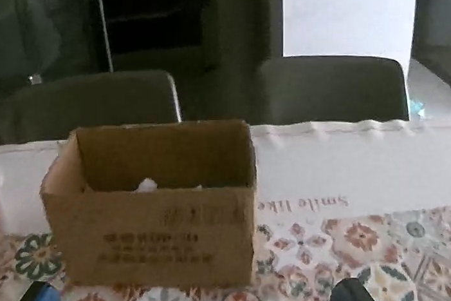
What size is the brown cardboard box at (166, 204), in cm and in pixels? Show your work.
True span ≈ 22.7 cm
Edge pixels: (43, 204), (254, 204)
Span in the image = 254 − 43 = 211 px
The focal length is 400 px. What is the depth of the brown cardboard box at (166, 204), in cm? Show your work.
Distance = focal length × true span / span in the image = 400 × 22.7 / 211 = 43.0 cm
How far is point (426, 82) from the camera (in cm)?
281.6
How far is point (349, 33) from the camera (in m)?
1.474
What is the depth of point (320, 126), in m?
0.789
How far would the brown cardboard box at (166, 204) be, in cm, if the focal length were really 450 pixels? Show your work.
Distance = focal length × true span / span in the image = 450 × 22.7 / 211 = 48.4 cm
